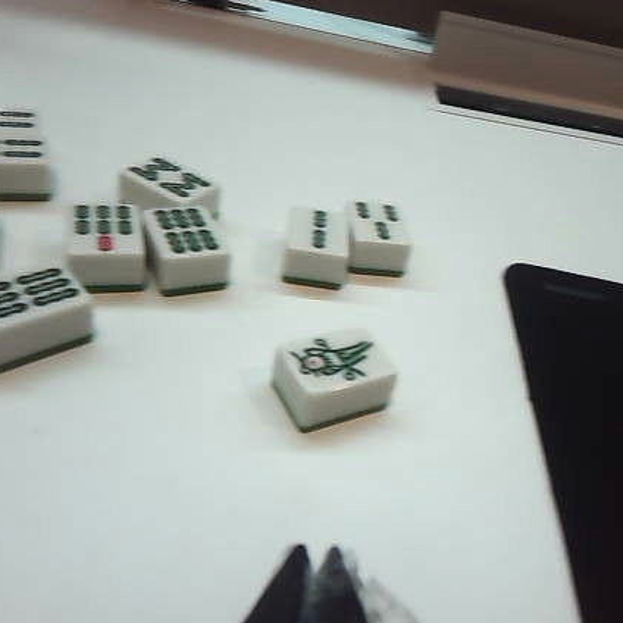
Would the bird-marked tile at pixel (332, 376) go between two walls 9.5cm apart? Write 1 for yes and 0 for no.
1

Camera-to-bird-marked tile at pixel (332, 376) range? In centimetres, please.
26.8

